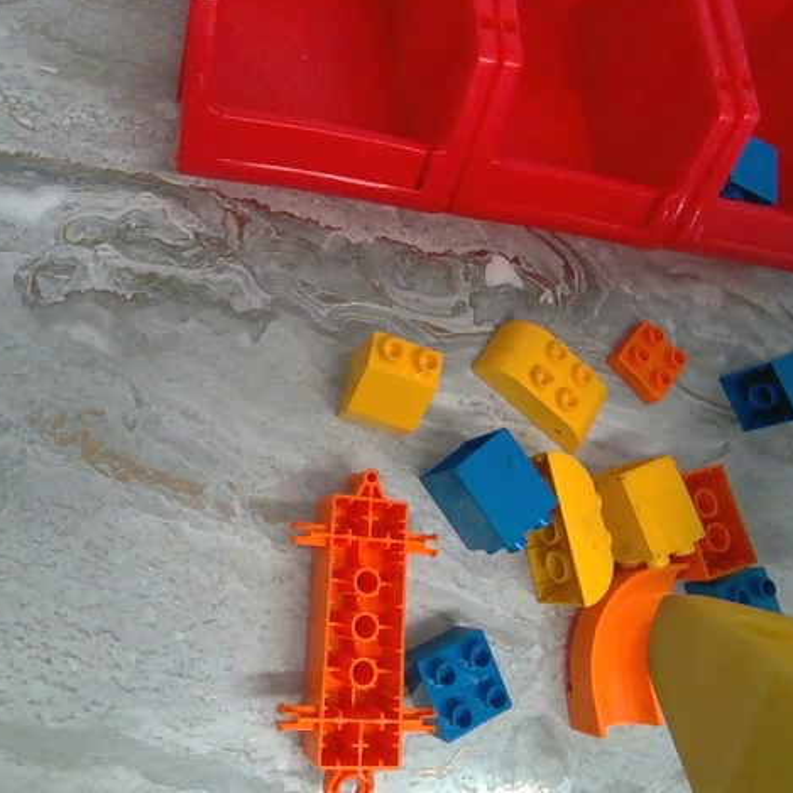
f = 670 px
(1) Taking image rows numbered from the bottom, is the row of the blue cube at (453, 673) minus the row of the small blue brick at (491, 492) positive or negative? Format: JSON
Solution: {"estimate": "negative"}
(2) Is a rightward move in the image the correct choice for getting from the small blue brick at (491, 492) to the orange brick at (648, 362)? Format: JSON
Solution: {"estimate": "yes"}
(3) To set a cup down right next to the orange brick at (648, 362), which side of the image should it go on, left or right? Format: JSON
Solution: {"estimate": "right"}
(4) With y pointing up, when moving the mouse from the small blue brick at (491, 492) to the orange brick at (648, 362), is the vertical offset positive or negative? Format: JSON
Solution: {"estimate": "positive"}
